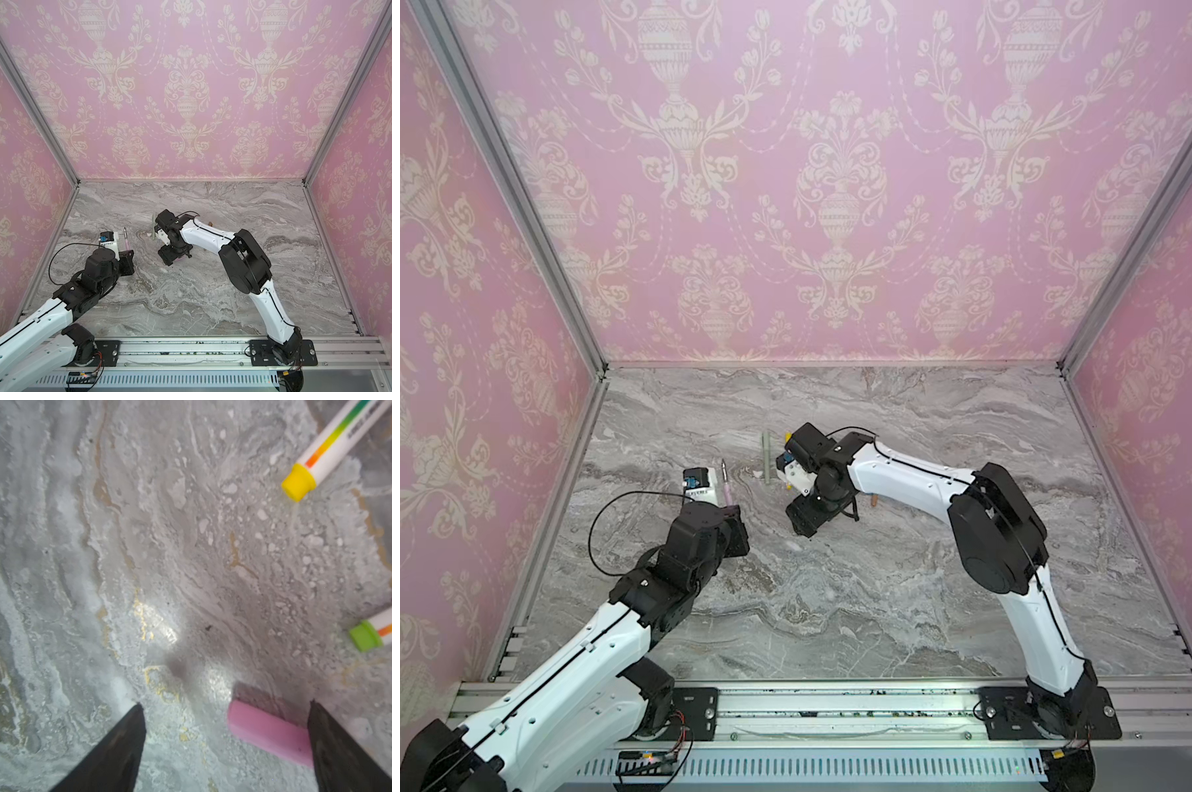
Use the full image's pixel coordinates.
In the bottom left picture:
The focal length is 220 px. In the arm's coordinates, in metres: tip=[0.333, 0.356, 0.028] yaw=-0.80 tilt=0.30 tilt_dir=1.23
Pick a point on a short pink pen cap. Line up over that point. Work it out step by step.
Short pink pen cap: pixel (269, 734)
Spot straight below the gripper: (225, 702)
Gap right in the picture: about 0.021 m
Gap up in the picture: about -0.007 m
Picture right, in the arm's axes = (cos(yaw), sin(yaw)) = (cos(-0.80), sin(-0.80)) = (0.697, -0.717)
Picture up, in the arm's axes = (-sin(yaw), cos(yaw)) = (0.717, 0.697)
Move = gap right * picture right + gap up * picture up = 0.021 * (0.697, -0.717) + (-0.007) * (0.717, 0.697) = (0.010, -0.020) m
Target = tip + move = (0.333, 0.356) + (0.010, -0.020) = (0.343, 0.336) m
Distance to move = sqrt(0.010^2 + (-0.020)^2) = 0.022 m
Lined up to begin with (within 0.02 m)? 0.022 >= 0.02, so no
